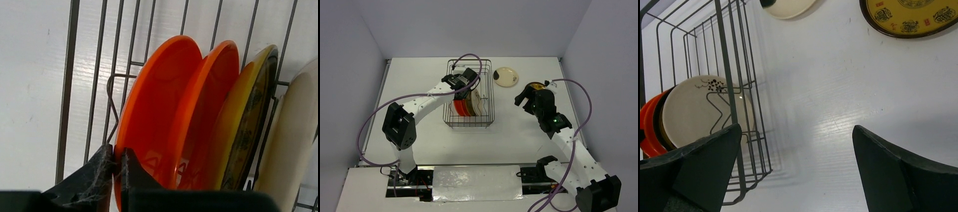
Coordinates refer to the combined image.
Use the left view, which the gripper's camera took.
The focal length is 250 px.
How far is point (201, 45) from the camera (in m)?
0.250
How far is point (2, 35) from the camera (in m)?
0.300
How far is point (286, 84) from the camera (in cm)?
23.1
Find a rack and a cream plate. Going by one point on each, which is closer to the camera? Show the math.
Rack: pixel (70, 64), depth: about 28.5 cm
Cream plate: pixel (298, 129), depth: about 12.6 cm
Depths: 12.6 < 28.5
Closer: cream plate
